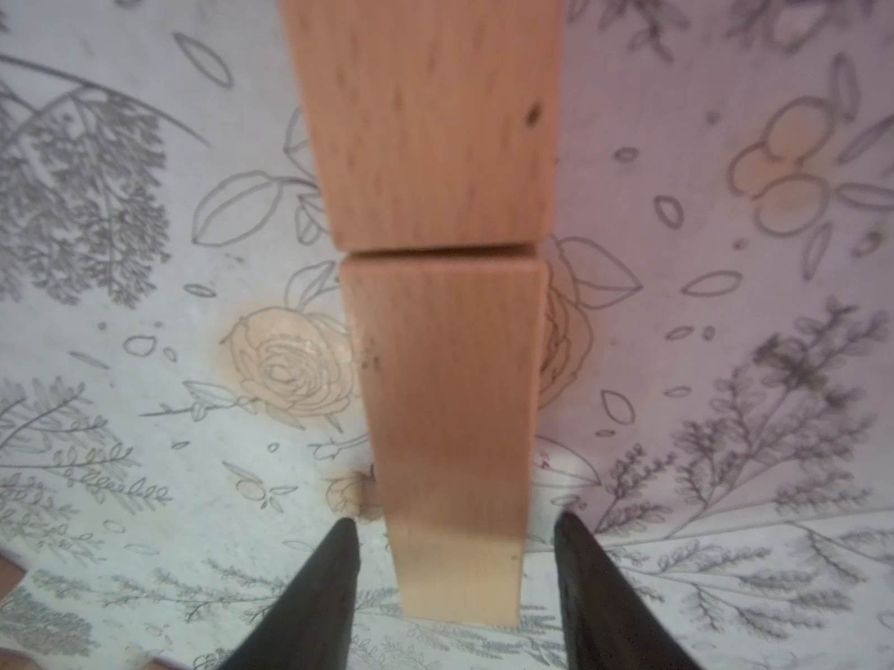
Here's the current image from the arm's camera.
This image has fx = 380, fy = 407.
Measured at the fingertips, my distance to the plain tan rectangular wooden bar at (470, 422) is 4.9 centimeters.
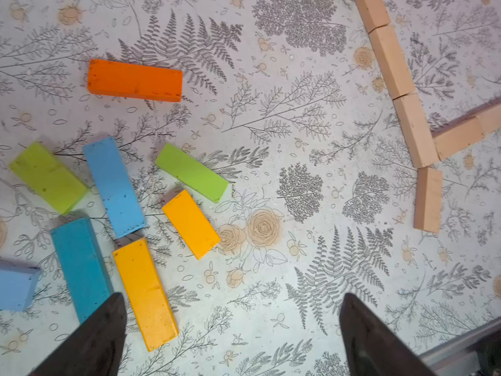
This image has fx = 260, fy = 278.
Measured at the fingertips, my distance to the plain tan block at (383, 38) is 36.9 centimeters.
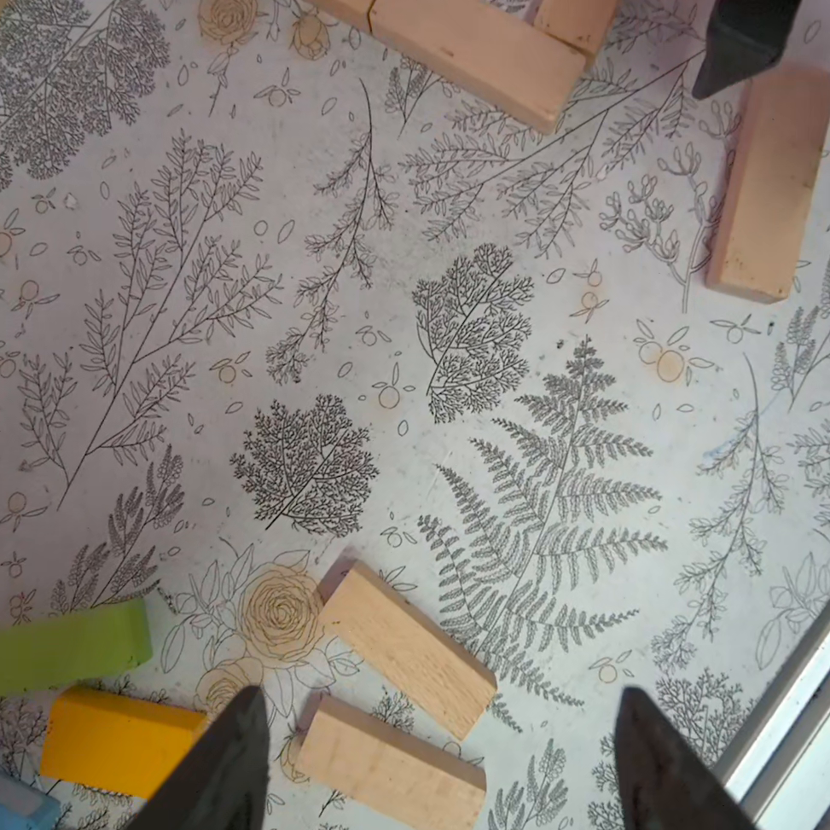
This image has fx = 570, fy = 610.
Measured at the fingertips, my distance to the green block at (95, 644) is 20.8 centimeters.
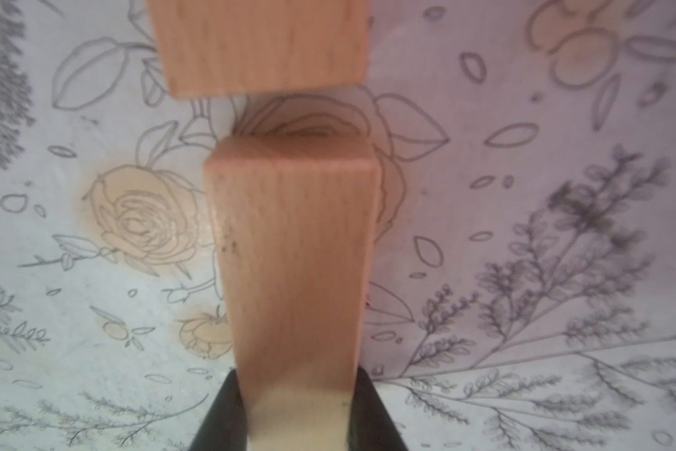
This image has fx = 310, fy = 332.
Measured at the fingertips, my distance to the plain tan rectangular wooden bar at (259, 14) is 9.3 centimeters.
